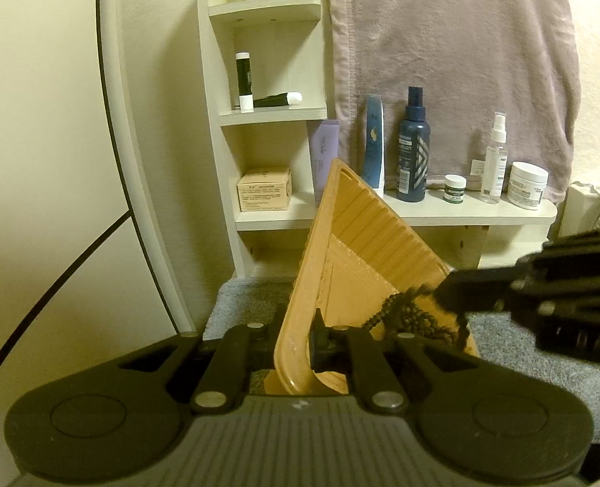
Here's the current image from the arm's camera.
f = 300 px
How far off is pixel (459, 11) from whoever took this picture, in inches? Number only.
10.8
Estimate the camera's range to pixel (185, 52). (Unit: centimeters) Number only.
34.3
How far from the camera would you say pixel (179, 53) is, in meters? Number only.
0.342
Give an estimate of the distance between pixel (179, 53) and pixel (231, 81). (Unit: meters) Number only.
0.110
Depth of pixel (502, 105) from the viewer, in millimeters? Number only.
339
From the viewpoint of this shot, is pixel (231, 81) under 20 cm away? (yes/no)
No
